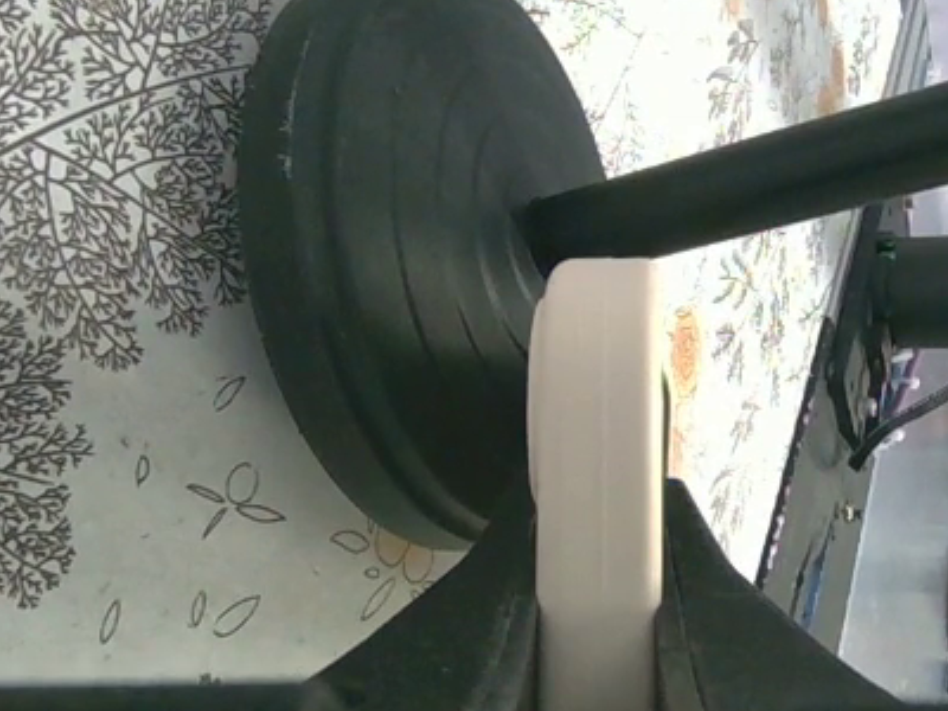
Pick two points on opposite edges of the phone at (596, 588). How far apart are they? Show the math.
Real size ≈ 1.2 cm
Endpoints: (536, 588), (662, 588)
Apparent size = 662 - 536 = 126 px
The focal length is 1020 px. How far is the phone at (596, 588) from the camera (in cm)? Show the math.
Depth = focal length · real size / apparent size = 1020 · 1.2 / 126 = 9.7 cm
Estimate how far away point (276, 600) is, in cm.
17.1
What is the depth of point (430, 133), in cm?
17.5
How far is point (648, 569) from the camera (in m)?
0.096
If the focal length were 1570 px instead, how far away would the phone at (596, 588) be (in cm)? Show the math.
Depth = focal length · real size / apparent size = 1570 · 1.2 / 126 = 15.0 cm
